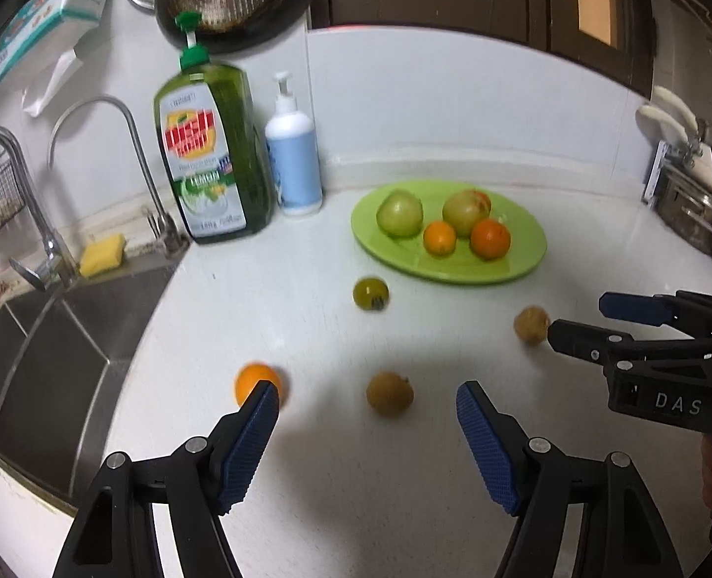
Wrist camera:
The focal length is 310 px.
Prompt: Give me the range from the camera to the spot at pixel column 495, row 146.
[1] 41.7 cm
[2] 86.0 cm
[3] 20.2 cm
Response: 1

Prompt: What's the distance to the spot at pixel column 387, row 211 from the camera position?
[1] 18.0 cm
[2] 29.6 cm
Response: 2

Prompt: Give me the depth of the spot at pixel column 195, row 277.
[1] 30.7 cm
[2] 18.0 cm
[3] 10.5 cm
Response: 1

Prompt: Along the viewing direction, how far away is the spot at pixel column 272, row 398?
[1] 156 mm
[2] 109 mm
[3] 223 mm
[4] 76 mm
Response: 2

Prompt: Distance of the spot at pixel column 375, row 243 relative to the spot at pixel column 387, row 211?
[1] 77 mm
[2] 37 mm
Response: 2

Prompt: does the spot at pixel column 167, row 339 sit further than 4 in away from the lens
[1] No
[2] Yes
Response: 2

